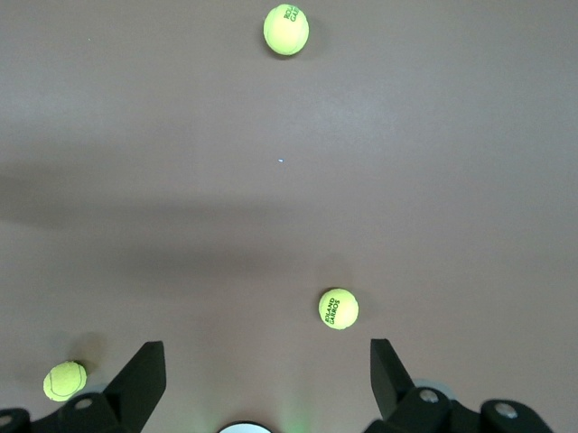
The surface at (426, 336) is how far from the camera? A rough figure will do. Reply in plain English.
Answer:
It's 66 centimeters away.
Along the viewing direction, how far away is the surface at (406, 200)? A rough figure will do. Reply in plain English.
Answer:
It's about 61 centimeters away.
Camera distance of the surface at (325, 27)? A rough figure will do. Reply in plain English.
Answer:
Looks like 56 centimeters.
Is the surface at (339, 123) less than 100 centimeters from the camera? (yes/no)
Answer:
yes
distance camera the surface at (378, 161)
A rough figure will do. Reply in plain English.
Answer:
Its depth is about 60 centimeters.
Find the distance between the surface at (406, 200) and the surface at (426, 336). A rough figure will do. Reply in plain English.
Answer:
Best guess: 27 centimeters.
